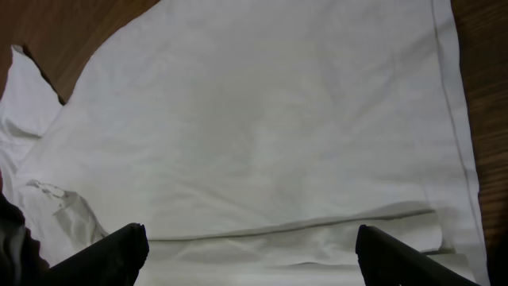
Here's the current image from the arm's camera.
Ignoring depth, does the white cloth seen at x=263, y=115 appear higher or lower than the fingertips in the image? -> Higher
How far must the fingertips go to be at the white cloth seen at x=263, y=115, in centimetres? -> Roughly 15 cm
